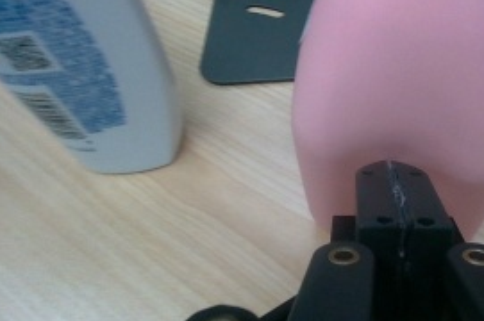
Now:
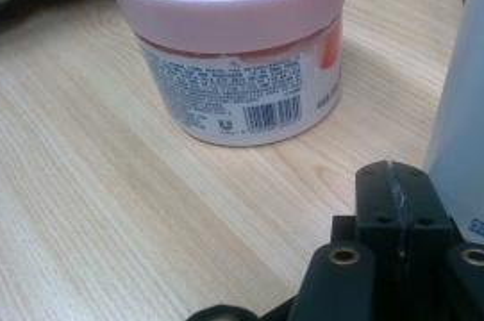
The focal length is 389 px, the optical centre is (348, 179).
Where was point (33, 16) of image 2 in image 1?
out of view
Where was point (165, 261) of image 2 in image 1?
out of view
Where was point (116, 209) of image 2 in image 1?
out of view
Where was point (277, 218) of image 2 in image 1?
[3, 124]
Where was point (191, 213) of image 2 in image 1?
out of view
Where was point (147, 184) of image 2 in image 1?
out of view
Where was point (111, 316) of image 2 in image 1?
out of view
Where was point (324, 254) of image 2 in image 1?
on the gripper
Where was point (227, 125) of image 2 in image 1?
out of view
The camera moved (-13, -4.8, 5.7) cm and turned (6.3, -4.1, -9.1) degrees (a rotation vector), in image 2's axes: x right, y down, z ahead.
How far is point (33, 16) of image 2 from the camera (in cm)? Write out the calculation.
Match in image 1: out of view, so can't triangulate
Depth ≈ 25.0 cm
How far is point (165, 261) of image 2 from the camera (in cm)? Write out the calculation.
Match in image 1: out of view, so can't triangulate
Depth ≈ 14.4 cm
